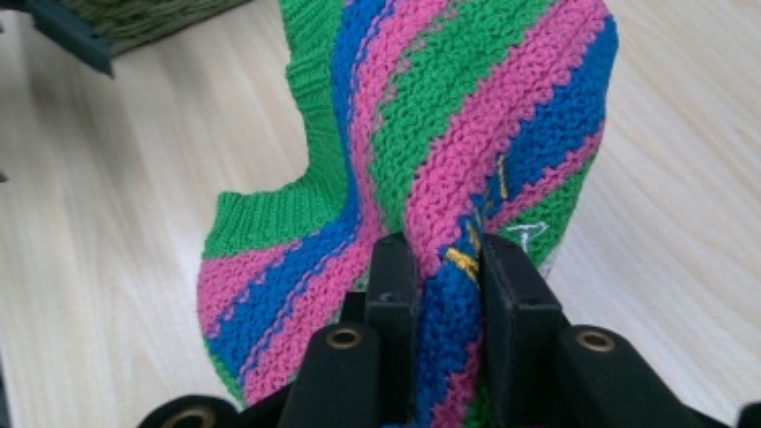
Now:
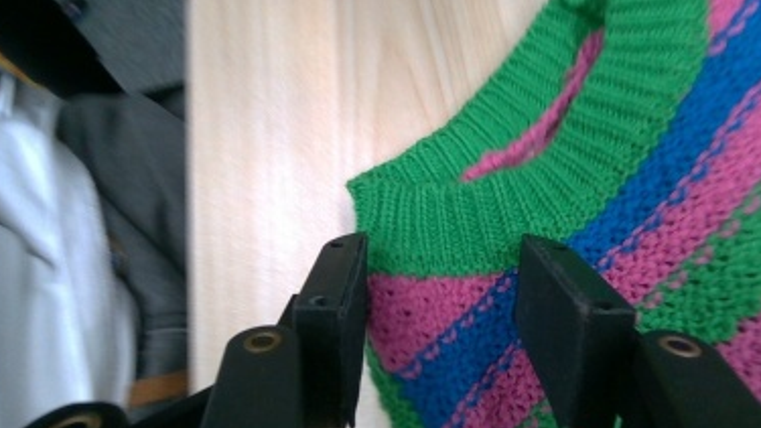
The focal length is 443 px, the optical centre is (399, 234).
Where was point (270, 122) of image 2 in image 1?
[40, 292]
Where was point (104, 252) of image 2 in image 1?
out of view
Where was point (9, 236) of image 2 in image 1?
out of view
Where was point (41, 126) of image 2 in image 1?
out of view
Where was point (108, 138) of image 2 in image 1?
out of view
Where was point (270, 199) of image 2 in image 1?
[47, 334]
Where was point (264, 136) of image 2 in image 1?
[38, 301]
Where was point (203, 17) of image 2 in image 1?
out of view
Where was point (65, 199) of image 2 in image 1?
out of view
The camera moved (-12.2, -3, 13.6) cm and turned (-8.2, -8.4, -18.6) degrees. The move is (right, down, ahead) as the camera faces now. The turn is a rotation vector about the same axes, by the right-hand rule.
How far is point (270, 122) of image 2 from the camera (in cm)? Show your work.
Match in image 1: (40, 292)
Lens distortion: small
With the camera's turn undone = (40, 292) rotated by (8.2, 8.4, 18.6) degrees = (143, 130)
Shift in x = 143 - 270 = -127 px
Pixels from centre = 143 - 399 = -256 px
Depth = (focal length * move right - pixels from centre * move ahead) / shift = (443 * (-12.2) - (-256) * 13.6) / (-127) = (-5404.6 - (-3481.6)) / (-127) = -1923 / (-127) = 15.1 cm
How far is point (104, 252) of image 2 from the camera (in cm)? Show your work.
Match in image 1: out of view, so can't triangulate
Depth by eye: about 22.2 cm
